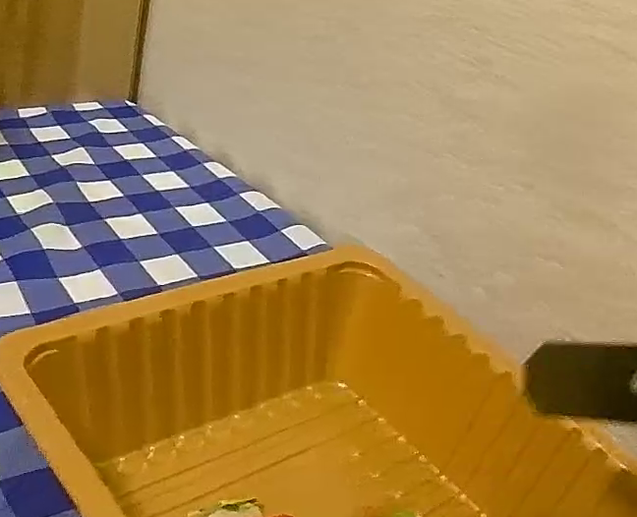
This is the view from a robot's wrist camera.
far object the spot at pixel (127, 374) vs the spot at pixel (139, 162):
the spot at pixel (139, 162)
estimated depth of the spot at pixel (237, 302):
34.0 centimetres
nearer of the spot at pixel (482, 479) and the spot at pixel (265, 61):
the spot at pixel (482, 479)
